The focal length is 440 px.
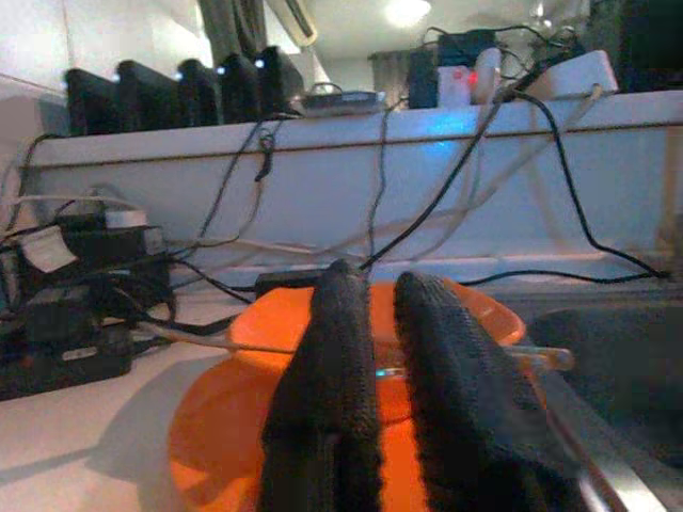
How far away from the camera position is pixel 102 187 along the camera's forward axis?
0.636 metres

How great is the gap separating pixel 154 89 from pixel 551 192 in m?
0.601

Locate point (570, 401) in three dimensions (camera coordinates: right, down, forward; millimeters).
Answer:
(157, 98, 290)

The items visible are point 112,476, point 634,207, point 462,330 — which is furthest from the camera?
point 634,207

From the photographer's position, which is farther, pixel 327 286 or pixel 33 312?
pixel 33 312

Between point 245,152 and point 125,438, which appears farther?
point 245,152

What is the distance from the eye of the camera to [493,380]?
6.2 cm

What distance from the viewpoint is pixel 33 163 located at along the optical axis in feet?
2.038

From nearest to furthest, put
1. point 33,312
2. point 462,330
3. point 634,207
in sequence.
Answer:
point 462,330 → point 33,312 → point 634,207

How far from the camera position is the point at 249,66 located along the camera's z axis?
0.630 metres

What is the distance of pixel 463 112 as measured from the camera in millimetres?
529

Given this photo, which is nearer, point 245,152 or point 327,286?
point 327,286

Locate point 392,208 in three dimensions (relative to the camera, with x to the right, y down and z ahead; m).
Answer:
(0.067, -0.066, 0.570)

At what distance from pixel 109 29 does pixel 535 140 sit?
0.829 meters

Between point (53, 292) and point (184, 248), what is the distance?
0.853 ft

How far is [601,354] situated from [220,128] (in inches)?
21.58

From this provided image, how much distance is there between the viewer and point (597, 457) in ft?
0.758

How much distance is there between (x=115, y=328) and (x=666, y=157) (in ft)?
2.153

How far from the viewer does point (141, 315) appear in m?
0.468

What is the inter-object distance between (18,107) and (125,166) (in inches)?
7.58

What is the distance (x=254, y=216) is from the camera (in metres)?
0.603

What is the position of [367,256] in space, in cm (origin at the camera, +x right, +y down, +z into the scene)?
(3.5, -0.2, 58.5)

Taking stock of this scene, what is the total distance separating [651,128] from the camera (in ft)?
1.705
